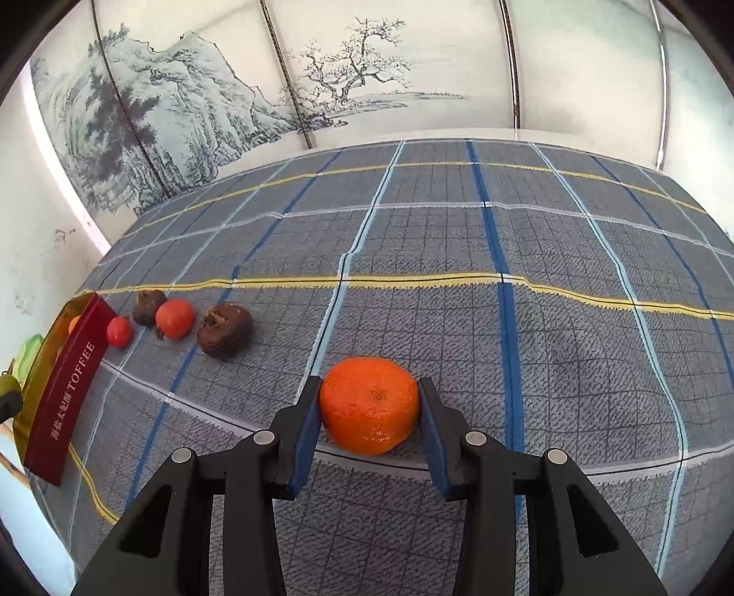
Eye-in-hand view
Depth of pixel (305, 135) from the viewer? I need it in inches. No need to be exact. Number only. 23
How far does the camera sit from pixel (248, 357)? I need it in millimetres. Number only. 167
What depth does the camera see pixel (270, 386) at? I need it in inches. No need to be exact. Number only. 6
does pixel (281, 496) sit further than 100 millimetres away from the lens No
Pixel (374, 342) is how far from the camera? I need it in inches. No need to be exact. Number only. 6
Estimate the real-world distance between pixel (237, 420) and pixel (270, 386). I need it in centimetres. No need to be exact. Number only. 3
